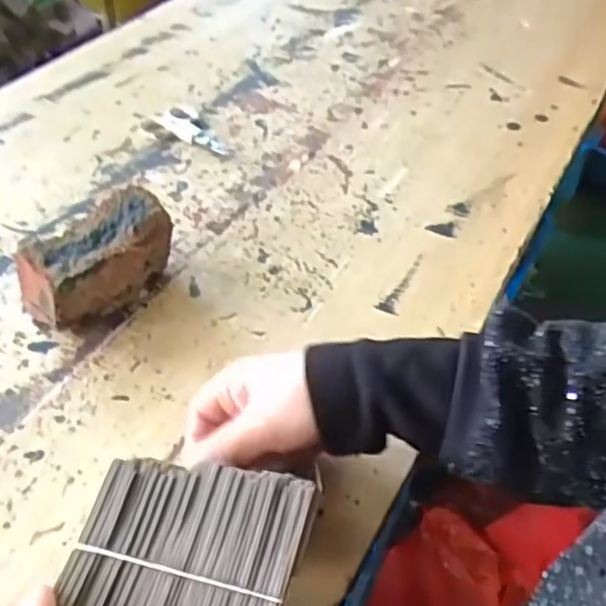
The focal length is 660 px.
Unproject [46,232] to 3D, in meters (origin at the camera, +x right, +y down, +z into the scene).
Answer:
(-0.219, -0.060, 0.566)

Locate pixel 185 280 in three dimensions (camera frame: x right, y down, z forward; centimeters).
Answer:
(-9.3, -1.7, 52.3)

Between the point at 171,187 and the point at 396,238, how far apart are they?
215 mm

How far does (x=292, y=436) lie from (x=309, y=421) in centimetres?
1.3

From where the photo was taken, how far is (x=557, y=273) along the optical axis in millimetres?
1634

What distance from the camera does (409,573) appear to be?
41.30 inches

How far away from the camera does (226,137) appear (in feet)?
2.206

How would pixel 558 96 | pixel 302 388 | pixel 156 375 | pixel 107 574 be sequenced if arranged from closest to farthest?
pixel 107 574
pixel 302 388
pixel 156 375
pixel 558 96

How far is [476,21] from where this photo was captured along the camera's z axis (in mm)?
884

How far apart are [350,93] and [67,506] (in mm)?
532

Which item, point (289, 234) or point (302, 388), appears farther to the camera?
point (289, 234)

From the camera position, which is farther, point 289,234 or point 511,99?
point 511,99

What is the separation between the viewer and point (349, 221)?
0.578m

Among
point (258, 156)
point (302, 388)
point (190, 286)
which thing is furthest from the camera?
point (258, 156)

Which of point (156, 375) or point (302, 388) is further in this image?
point (156, 375)

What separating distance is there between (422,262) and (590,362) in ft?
0.754

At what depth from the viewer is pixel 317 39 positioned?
2.776 feet

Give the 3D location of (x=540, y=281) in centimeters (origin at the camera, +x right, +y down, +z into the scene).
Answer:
(58.3, -5.2, 162.8)

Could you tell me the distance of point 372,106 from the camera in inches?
28.17

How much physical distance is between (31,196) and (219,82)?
0.270m

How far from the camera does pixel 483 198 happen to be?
0.596 meters

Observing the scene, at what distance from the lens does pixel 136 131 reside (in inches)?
26.77

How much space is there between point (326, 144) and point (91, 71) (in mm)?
313
